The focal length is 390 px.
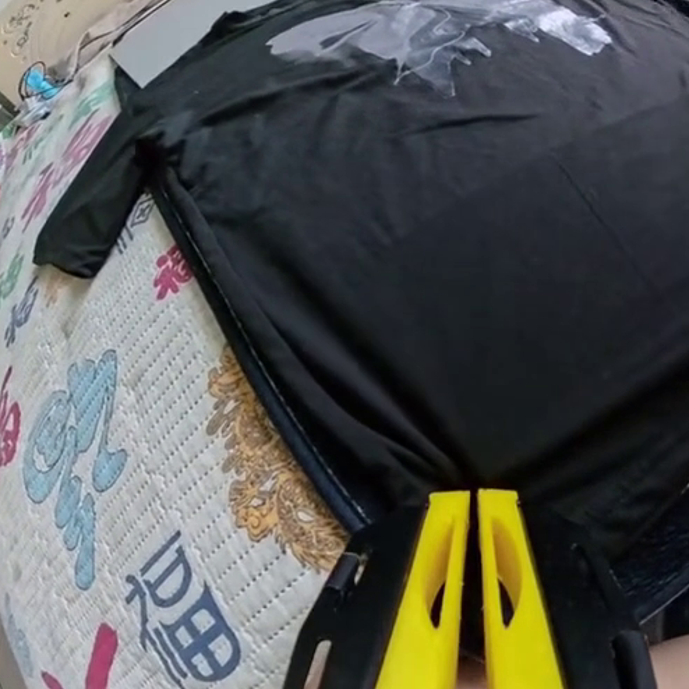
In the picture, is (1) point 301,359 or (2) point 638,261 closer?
(2) point 638,261

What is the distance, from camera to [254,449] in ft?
1.110

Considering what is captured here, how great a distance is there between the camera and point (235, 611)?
10.85 inches

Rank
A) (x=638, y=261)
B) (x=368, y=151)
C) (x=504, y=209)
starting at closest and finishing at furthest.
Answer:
(x=638, y=261)
(x=504, y=209)
(x=368, y=151)

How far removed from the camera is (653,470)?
0.679ft

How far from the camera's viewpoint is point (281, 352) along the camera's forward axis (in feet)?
1.098

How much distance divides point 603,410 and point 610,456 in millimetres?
34

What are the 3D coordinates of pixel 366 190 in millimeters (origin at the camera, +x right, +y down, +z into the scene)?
(12, -140, 363)

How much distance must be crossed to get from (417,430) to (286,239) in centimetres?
21.8

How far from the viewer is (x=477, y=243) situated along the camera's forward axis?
0.294 metres

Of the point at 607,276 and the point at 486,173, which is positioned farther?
the point at 486,173

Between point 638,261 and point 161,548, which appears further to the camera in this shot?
point 161,548

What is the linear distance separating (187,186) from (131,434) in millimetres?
298

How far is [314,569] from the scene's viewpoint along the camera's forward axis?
26.4 centimetres

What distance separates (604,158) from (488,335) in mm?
206

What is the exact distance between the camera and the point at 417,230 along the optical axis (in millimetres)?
320

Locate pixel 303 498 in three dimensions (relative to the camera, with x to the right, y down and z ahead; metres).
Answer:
(-0.036, 0.114, 0.293)

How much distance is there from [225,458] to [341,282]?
0.593 ft

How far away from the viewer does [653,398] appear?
21.8 cm

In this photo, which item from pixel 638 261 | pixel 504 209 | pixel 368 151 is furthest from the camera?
pixel 368 151

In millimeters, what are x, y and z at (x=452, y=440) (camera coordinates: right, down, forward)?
(74, 64, 260)

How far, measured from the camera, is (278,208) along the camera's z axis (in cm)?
40.0

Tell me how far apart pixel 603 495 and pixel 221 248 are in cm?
41.7
